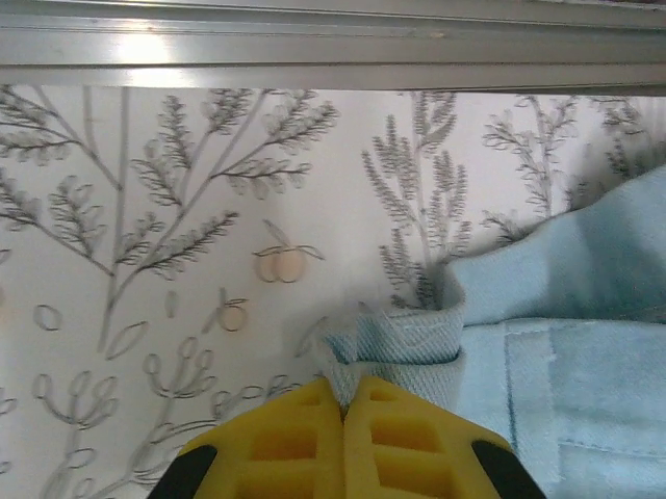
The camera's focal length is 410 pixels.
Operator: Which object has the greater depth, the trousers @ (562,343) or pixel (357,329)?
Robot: The trousers @ (562,343).
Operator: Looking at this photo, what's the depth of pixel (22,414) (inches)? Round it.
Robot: Somewhere near 4 in.
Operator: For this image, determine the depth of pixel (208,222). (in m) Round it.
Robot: 0.10 m or so.
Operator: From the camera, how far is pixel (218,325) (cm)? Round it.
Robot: It's roughly 11 cm from the lens.
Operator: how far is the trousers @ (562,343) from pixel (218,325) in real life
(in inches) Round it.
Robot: Around 4 in, point to point.
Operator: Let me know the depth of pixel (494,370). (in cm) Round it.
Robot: 13 cm from the camera.
